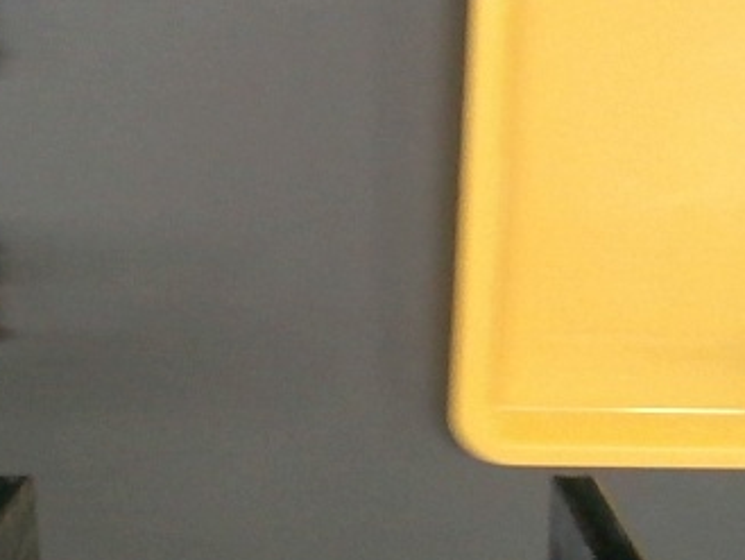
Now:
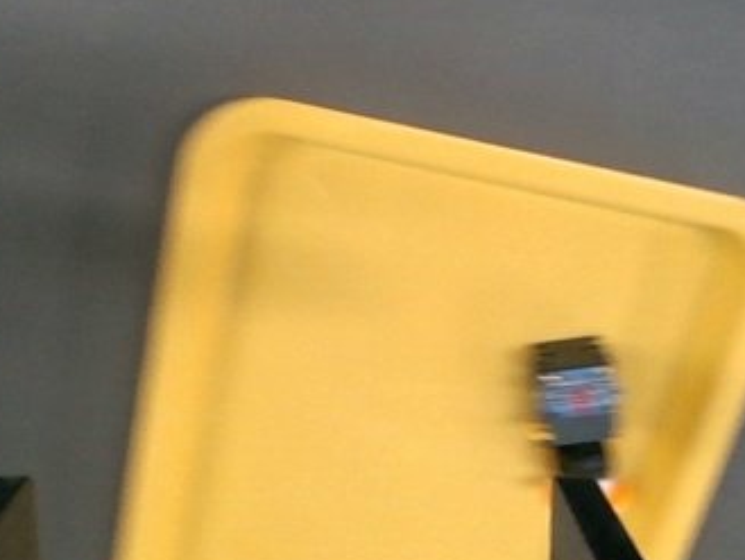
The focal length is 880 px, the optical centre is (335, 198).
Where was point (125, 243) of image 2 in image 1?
[422, 69]
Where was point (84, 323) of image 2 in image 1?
[396, 144]
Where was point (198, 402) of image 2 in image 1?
[498, 189]
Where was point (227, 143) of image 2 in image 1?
out of view
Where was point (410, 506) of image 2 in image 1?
[680, 250]
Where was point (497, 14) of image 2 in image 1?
out of view
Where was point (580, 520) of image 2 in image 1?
on the gripper
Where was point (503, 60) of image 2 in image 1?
out of view
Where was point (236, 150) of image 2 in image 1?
out of view
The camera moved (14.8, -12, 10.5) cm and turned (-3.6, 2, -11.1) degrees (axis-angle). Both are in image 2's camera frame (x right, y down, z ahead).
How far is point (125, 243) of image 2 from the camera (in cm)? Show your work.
Match in image 1: (422, 69)
Lens distortion: small
Without the rotation = (422, 69) rotated by (3.6, -2, 11.1) degrees = (421, 29)
Parallax in x = 421 - 125 = 296 px
Pixels from centre = 421 - 335 = 86 px
Depth = (focal length · move right - pixels from centre · move ahead) / parallax = (880 · 14.8 - 86 · 10.5) / 296 = (13024 - 903) / 296 = 12121 / 296 = 40.9 cm
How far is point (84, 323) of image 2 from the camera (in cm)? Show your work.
Match in image 1: (396, 144)
Lens distortion: small
Without the rotation = (396, 144) rotated by (3.6, -2, 11.1) degrees = (380, 99)
Parallax in x = 380 - 84 = 296 px
Pixels from centre = 380 - 335 = 45 px
Depth = (focal length · move right - pixels from centre · move ahead) / parallax = (880 · 14.8 - 45 · 10.5) / 296 = (13024 - 472.5) / 296 = 12551.5 / 296 = 42.4 cm
